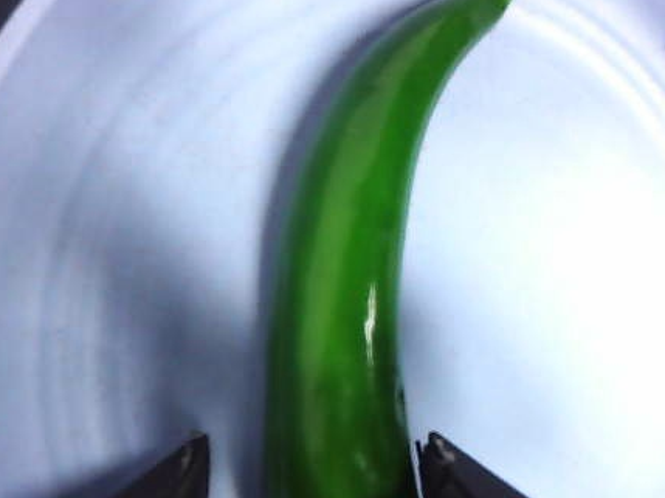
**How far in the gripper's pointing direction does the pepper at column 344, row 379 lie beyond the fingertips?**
About 1.0 centimeters along the axis.

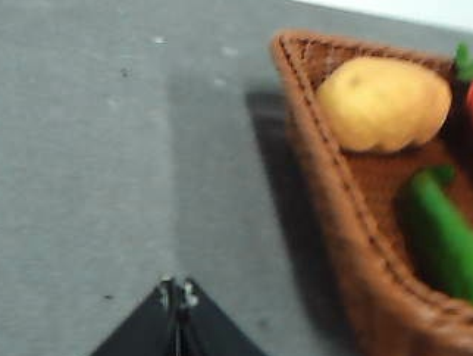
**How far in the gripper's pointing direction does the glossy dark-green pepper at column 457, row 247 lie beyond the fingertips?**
About 18.3 centimeters along the axis.

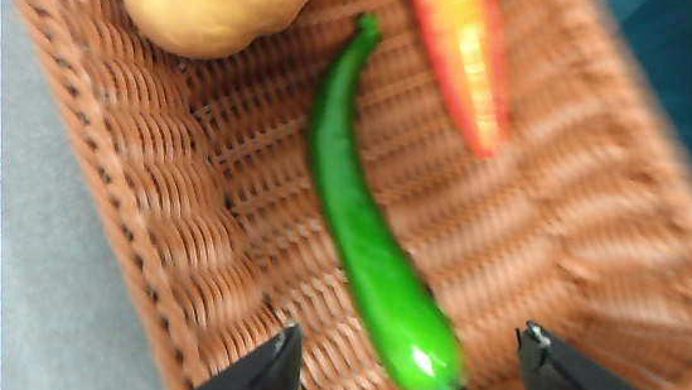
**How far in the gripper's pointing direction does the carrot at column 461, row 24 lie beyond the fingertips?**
About 14.1 centimeters along the axis.

